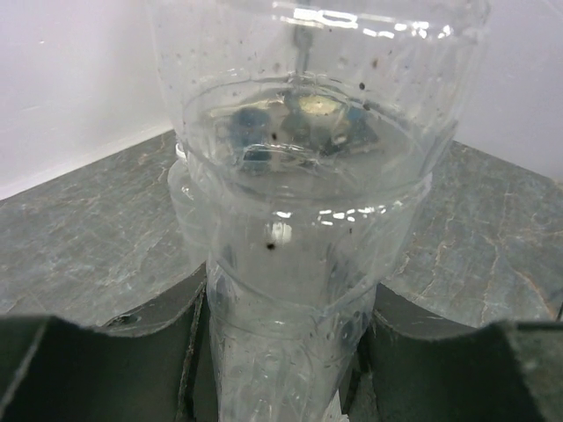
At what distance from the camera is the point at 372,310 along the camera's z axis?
0.277 ft

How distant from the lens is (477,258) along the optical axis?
0.48 meters

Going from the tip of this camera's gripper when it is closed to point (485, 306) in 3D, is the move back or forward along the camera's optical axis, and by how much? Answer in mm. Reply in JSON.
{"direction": "forward", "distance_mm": 276}

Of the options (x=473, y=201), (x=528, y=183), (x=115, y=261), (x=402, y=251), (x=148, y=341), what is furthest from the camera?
(x=528, y=183)

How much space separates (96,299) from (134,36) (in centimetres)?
45.7

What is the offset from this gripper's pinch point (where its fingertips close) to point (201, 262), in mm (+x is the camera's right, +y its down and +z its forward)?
(-113, 49, 312)

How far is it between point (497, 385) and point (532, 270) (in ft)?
1.77

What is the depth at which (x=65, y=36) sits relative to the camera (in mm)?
525

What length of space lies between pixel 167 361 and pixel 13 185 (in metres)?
0.65

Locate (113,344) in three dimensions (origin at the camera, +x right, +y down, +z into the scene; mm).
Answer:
(-24, 18, 47)

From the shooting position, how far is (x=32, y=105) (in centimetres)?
53.5

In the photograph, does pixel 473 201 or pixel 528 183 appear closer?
pixel 473 201

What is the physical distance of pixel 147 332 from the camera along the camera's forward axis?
0.07 metres

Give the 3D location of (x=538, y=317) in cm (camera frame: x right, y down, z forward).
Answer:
(30.8, 12.9, 41.6)

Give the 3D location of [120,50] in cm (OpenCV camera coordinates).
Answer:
(-28.8, -28.2, 59.5)

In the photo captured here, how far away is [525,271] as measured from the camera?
46.9 cm

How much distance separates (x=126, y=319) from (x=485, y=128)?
2.582ft

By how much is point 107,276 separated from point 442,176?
0.56 metres

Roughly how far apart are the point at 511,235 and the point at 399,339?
560 millimetres

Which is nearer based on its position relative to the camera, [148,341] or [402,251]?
[148,341]

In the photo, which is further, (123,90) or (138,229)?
(123,90)

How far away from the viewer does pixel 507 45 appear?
612 mm

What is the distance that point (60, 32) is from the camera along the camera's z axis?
0.52 meters

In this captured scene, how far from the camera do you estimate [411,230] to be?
0.52m

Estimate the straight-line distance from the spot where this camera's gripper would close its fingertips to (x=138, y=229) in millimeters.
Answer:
411

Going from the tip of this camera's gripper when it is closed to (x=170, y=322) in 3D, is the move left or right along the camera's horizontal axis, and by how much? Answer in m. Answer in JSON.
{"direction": "left", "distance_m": 0.024}

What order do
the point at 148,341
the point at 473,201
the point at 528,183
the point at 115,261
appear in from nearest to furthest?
the point at 148,341, the point at 115,261, the point at 473,201, the point at 528,183
